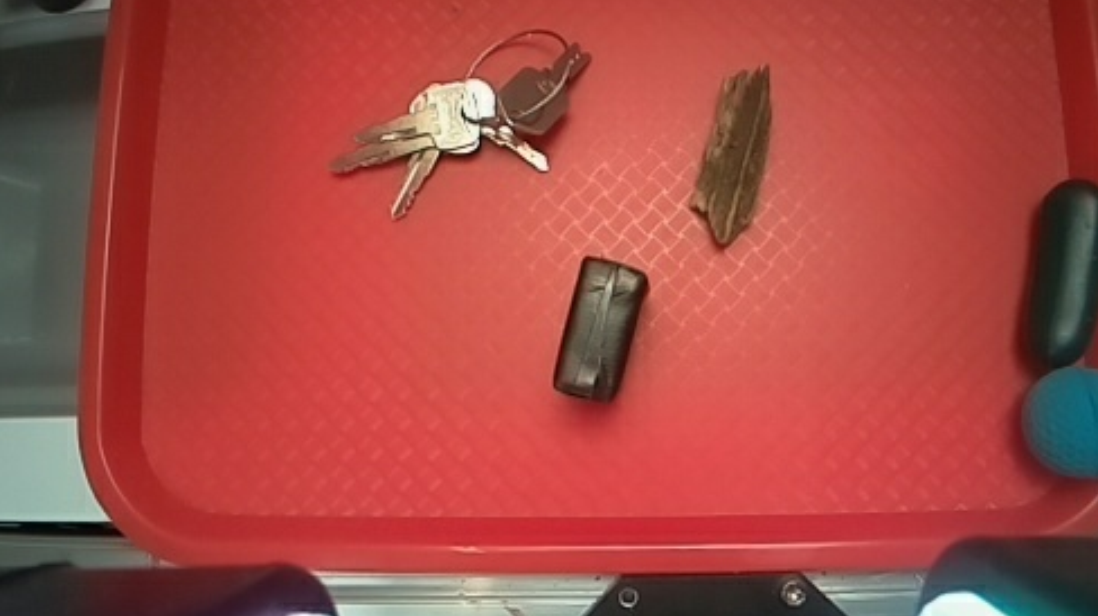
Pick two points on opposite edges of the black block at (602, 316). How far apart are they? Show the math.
True size ≈ 5.0 cm
Endpoints: (581, 396), (617, 264)
Size in the image = √((617 - 581)² + (396 - 264)²) = 137 px
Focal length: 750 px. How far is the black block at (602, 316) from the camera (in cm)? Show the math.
Depth = focal length · true size / size in the image = 750 · 5.0 / 137 = 27.4 cm
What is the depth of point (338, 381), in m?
0.30
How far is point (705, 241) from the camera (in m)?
0.30
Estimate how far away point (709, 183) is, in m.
0.30
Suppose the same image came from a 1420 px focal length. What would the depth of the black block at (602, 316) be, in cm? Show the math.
Depth = focal length · true size / size in the image = 1420 · 5.0 / 137 = 51.8 cm
